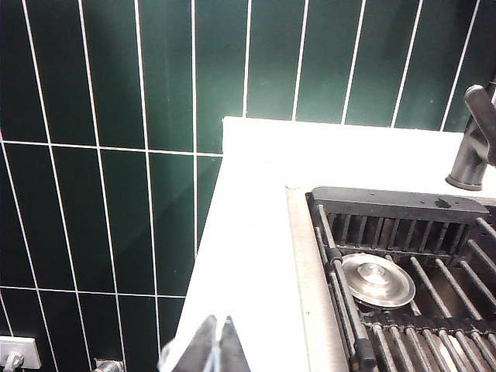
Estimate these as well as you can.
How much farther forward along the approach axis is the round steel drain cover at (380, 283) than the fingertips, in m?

Roughly 0.219 m

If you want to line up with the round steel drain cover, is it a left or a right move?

Right

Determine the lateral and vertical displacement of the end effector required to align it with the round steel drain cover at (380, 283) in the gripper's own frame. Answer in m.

Right: 0.142 m; down: 0.196 m

